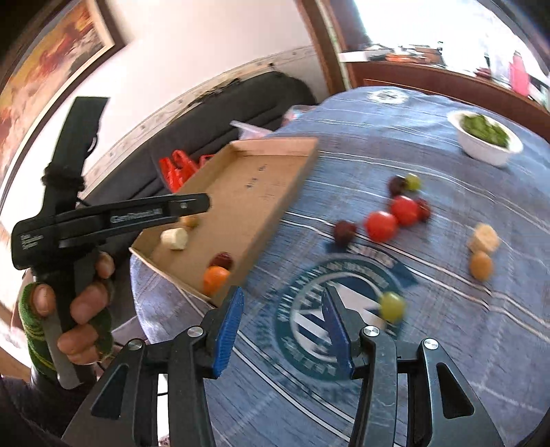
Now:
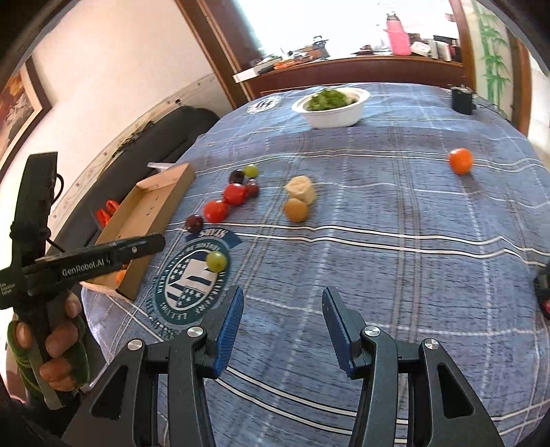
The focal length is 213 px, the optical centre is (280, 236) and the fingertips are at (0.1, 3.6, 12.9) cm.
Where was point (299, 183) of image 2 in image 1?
[487, 234]
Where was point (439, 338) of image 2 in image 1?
out of view
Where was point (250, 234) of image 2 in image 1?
[426, 276]
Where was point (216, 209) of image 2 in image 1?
[383, 225]
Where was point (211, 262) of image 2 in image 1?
[389, 308]
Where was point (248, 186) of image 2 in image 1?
[421, 207]
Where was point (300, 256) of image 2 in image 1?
[480, 324]
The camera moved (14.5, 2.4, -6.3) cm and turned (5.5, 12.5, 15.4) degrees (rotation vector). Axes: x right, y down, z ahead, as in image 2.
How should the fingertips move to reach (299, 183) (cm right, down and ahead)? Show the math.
Same point in image 1: (487, 234)
Lens distortion: too large to triangulate
Depth by eye ≈ 24.1 cm
Right of the camera ≈ 2.2 cm
Down from the camera ≈ -6.2 cm
From the fingertips = (right, down, depth) - fingertips = (2.2, -6.2, 24.1) - (0.1, 3.6, 12.9) = (2.1, -9.8, 11.2) cm
Is that point where the fingertips would close? no
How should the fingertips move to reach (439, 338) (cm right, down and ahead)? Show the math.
Same point in image 1: out of view, so can't triangulate
Depth by eye ≈ 11.0 cm
Right of the camera ≈ 11.7 cm
Down from the camera ≈ 7.5 cm
From the fingertips = (right, down, depth) - fingertips = (11.7, 7.5, 11.0) - (0.1, 3.6, 12.9) = (11.6, 3.9, -1.9) cm
Is that point where the fingertips would close? no
